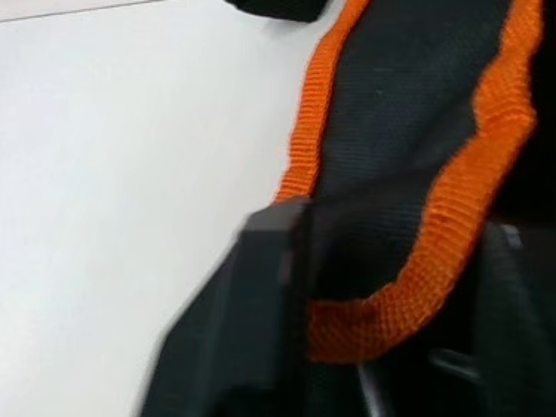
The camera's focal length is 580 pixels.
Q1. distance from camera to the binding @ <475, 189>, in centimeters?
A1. 8.9 centimeters

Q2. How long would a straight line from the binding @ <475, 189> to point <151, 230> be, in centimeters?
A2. 9.8 centimeters

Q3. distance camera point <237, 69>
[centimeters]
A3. 18.0 centimeters

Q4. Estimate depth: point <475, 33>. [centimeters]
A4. 11.4 centimeters

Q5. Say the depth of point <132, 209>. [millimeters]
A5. 173 millimeters

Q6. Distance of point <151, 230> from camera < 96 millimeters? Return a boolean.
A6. false

